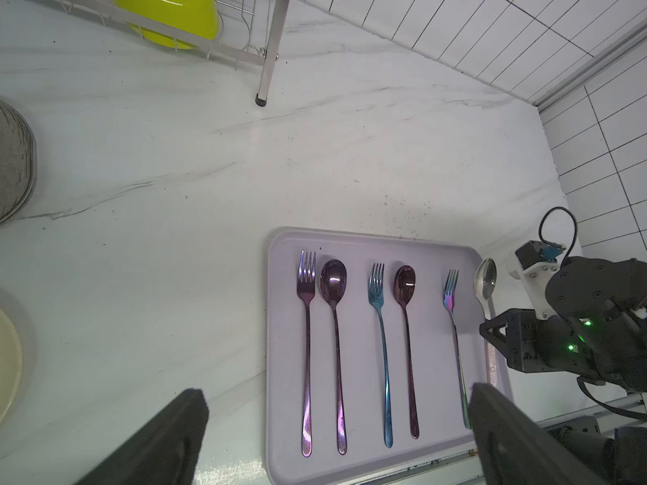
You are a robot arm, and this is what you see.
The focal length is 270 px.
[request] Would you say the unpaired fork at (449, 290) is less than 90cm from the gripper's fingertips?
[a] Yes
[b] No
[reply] a
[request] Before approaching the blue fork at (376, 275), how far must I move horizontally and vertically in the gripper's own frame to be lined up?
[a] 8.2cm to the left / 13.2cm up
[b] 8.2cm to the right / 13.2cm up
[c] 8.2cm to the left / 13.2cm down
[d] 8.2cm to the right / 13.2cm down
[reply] d
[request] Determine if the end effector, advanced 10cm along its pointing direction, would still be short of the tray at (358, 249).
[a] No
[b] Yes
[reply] b
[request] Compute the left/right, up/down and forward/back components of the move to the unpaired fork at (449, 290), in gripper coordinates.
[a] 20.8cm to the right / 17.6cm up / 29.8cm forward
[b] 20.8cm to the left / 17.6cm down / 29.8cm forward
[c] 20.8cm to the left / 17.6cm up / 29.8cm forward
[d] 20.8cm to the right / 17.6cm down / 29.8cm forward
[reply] d
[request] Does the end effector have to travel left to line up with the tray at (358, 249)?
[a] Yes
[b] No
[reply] b
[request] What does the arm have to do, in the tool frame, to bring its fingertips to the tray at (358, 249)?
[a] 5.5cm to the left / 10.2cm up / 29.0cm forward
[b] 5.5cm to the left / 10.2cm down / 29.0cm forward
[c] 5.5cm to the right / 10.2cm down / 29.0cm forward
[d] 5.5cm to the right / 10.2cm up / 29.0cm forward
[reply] c
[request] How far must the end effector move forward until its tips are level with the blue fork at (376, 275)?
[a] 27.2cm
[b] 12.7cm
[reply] a
